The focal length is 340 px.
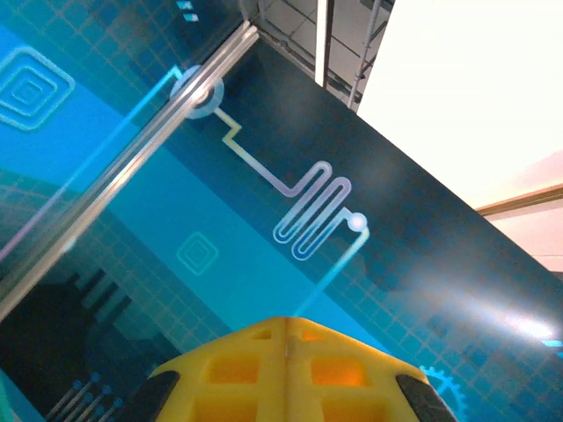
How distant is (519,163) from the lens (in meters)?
2.11

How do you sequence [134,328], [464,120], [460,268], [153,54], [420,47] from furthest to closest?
[464,120], [420,47], [134,328], [460,268], [153,54]

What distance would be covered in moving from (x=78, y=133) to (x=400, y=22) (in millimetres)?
1951

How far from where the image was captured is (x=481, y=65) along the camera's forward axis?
1744 mm

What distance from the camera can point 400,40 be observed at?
2072mm

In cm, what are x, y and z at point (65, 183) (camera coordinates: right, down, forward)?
(-43.5, -5.5, 68.4)

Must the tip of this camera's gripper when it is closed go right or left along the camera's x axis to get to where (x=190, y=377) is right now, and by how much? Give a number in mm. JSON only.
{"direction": "left", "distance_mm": 18}

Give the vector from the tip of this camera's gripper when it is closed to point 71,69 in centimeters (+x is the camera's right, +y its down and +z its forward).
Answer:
(-32.8, -25.5, 43.5)

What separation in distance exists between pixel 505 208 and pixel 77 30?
9.132 ft

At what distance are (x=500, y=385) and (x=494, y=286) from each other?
7.45 inches

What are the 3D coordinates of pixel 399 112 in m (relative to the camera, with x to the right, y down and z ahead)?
(0.934, -0.777, 2.690)

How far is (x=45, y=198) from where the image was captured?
2.196ft

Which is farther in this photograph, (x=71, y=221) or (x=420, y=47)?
(x=420, y=47)

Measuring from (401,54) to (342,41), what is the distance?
1.18 metres

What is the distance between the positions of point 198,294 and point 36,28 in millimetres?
529

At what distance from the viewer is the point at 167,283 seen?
2.434 feet

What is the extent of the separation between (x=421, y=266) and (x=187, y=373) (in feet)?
2.31

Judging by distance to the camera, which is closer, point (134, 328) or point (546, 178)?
point (134, 328)

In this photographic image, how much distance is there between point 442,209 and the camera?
0.70 meters

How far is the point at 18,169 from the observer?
1.886 ft

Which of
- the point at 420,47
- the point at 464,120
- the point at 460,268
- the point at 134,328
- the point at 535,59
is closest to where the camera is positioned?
the point at 460,268

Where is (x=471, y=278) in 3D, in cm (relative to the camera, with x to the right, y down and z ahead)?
(38.2, 13.6, 68.1)

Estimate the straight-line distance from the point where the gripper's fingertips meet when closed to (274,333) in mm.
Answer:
14

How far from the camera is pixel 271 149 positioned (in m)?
0.75

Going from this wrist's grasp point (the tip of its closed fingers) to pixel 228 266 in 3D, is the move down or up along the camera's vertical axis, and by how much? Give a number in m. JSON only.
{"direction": "down", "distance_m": 0.086}

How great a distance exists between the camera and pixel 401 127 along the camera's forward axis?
2.85 metres

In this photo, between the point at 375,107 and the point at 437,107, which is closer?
the point at 437,107
